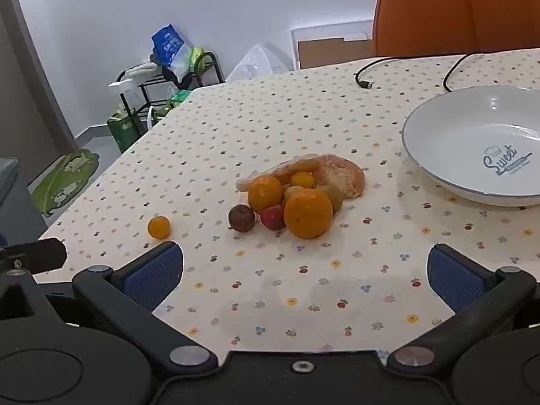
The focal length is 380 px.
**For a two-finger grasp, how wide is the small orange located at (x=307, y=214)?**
Roughly 4.1 centimeters.

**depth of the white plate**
Roughly 36.9 centimeters.

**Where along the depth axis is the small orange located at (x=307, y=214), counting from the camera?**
Roughly 31.4 centimeters.

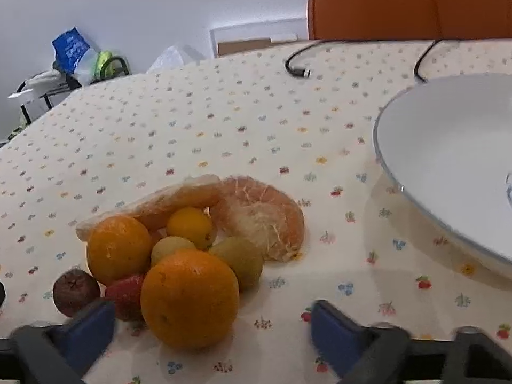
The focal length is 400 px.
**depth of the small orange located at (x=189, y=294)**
Roughly 15.1 centimeters.

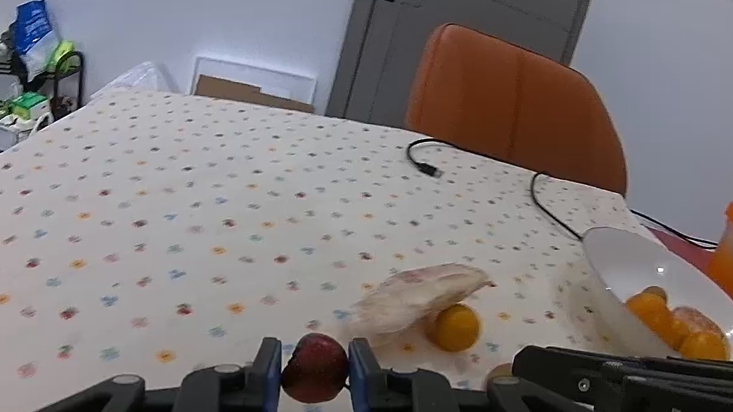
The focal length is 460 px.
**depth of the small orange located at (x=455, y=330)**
Roughly 22.1 centimeters.

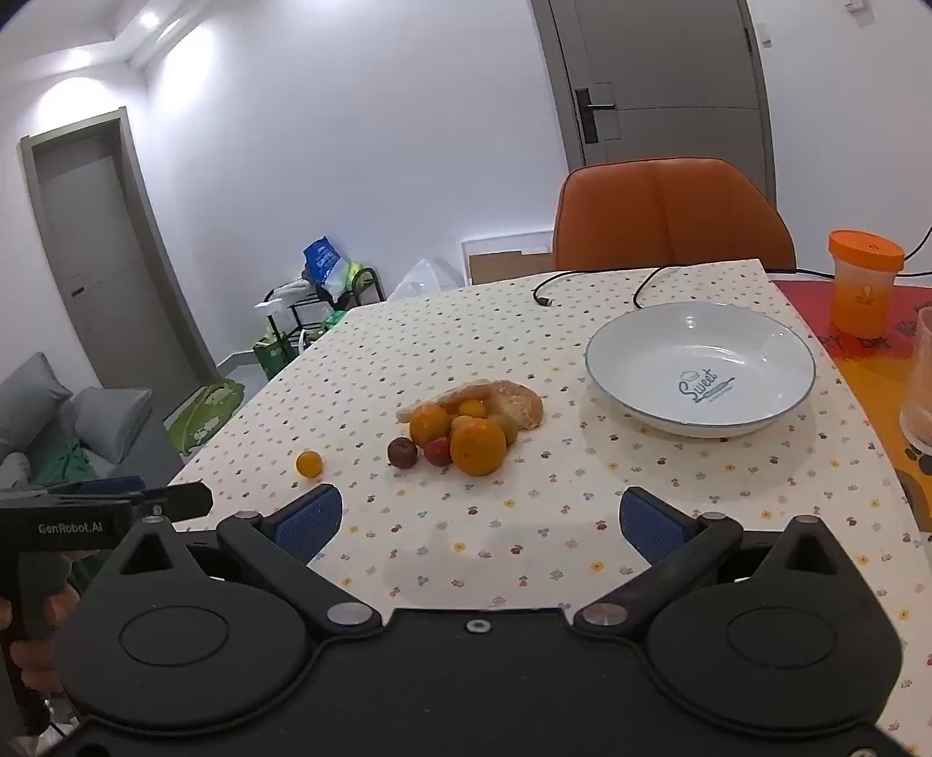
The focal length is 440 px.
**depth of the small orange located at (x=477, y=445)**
Roughly 31.2 centimeters.

